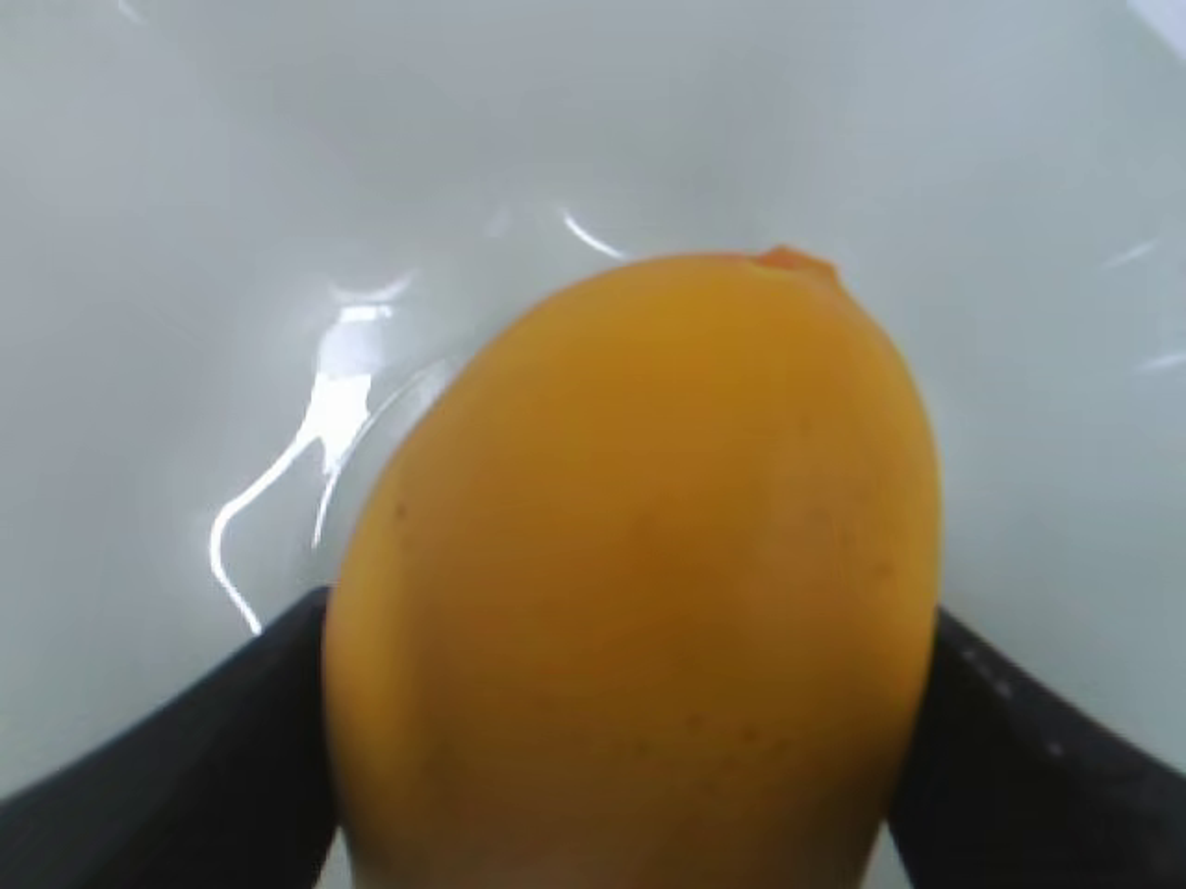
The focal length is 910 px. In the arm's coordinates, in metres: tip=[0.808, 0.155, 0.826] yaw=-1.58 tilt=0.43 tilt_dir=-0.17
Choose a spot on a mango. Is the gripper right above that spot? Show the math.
Mango: at (642, 575)
Spot straight below the gripper: (614, 680)
Offset right in the image ≈ -0.002 m
Offset up in the image ≈ 0.019 m
Image right, in the arm's axes = (cos(yaw), sin(yaw)) = (cos(-1.58), sin(-1.58)) = (-0.009, -1.000)
Image up, in the arm's axes = (-sin(yaw), cos(yaw)) = (1.000, -0.009)
Move = offset right · image right + offset up · image up = -0.002 · (-0.009, -1.000) + 0.019 · (1.000, -0.009) = (0.019, 0.002) m
New position = tip + move = (0.808, 0.155) + (0.019, 0.002) = (0.827, 0.157) m
Length of the move = √(0.019² + 0.002²) = 0.019 m
Lined up (within 0.02 m)? 0.019 < 0.02, so yes
